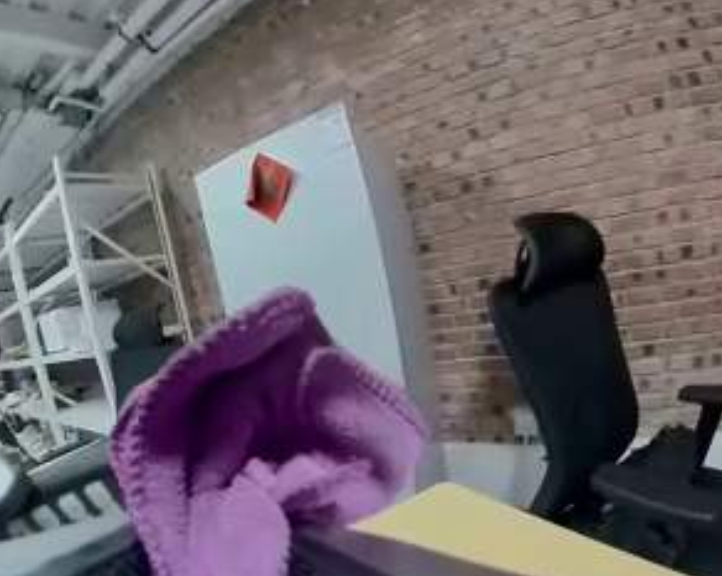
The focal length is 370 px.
Question: Give the depth of the cloth near column 238, row 532 relative to the camera. Measure in metres.
Answer: 0.08 meters

Question: what's the real distance the cloth near column 238, row 532 to the surface at column 18, row 48
Measure in metres.
Answer: 2.60 meters

Question: Depth reading at the surface at column 72, row 228? Measure in metres.
Answer: 1.33 meters

